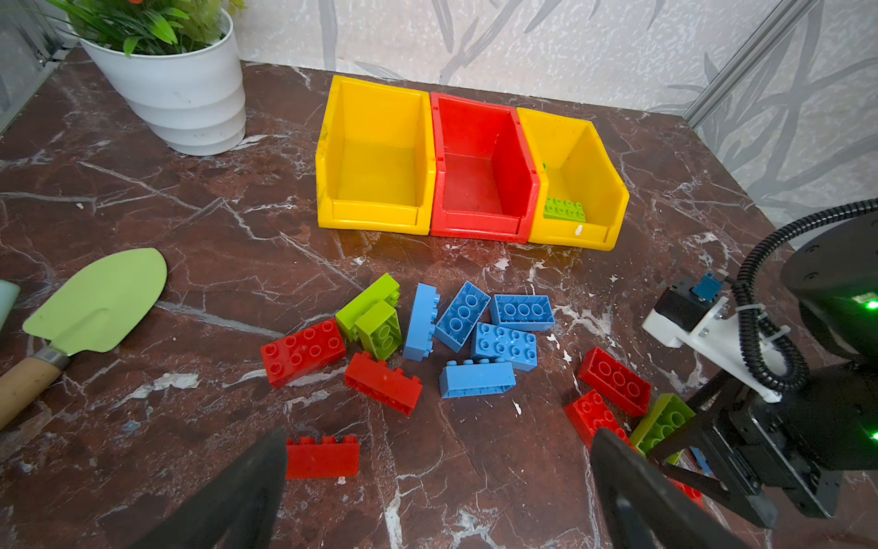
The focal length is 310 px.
If the image were flipped horizontally, which would be further left, the lime green brick at pixel (669,414) or the green lego at pixel (382,290)?

The lime green brick.

When shrinking the frame from the right edge only, which survives the crop longest, the green lego at pixel (382,290) or the lime green brick at pixel (669,414)?

The green lego.

If you rotated this photo by 180 degrees, would the green lego at pixel (382,290) be the higher of the two, compared with the lime green brick at pixel (669,414)?

No.

